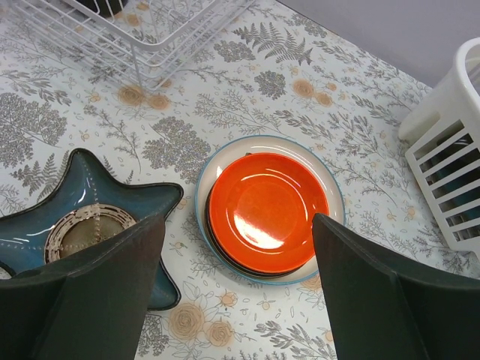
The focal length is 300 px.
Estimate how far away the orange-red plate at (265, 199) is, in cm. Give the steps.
Real size: about 14.8 cm
Opposite edges: (247, 267), (285, 157)
Apparent size = sqrt((285 - 247)^2 + (267 - 157)^2) = 116 px
Distance = focal length * real size / apparent size = 300 * 14.8 / 116 = 38.3 cm
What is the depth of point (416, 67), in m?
0.592
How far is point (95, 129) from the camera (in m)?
0.410
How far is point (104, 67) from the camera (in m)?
0.453
